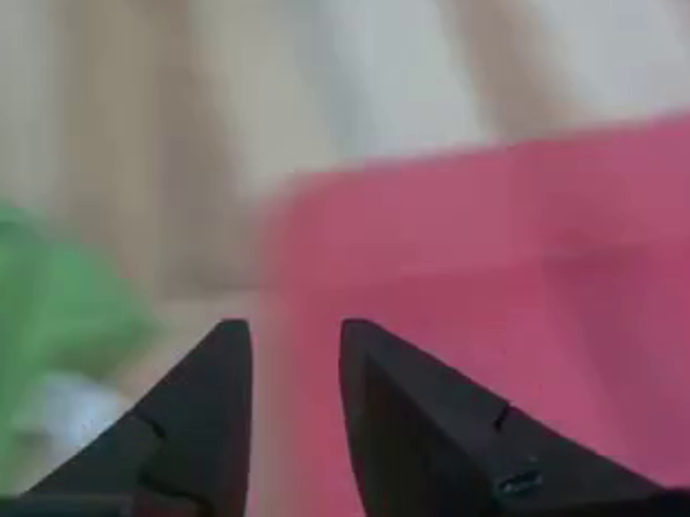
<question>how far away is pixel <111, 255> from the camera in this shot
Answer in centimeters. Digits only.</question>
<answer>26.4</answer>
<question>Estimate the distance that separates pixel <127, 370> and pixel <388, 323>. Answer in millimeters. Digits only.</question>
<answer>93</answer>
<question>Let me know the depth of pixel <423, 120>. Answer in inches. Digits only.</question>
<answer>11.4</answer>
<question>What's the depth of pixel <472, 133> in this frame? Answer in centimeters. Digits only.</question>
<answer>28.8</answer>
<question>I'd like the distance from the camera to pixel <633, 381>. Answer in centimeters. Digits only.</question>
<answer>25.1</answer>
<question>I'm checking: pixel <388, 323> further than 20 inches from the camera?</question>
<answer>no</answer>
